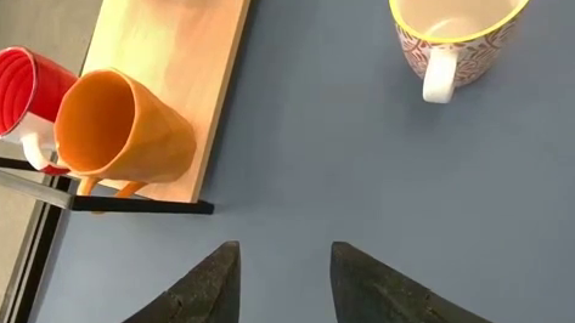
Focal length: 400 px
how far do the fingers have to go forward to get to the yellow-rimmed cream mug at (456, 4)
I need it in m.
0.237 m in the pointing direction.
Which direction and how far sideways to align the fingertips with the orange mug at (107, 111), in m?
Looks like 0.137 m left.
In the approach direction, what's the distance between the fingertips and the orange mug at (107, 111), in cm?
Roughly 25.3 cm ahead of the tips.
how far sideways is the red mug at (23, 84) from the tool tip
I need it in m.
Approximately 0.228 m left.
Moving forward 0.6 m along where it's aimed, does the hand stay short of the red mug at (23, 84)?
No
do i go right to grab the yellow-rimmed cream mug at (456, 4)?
Yes
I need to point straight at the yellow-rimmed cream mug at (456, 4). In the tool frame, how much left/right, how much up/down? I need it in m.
Go 0.148 m right and 0.088 m up.
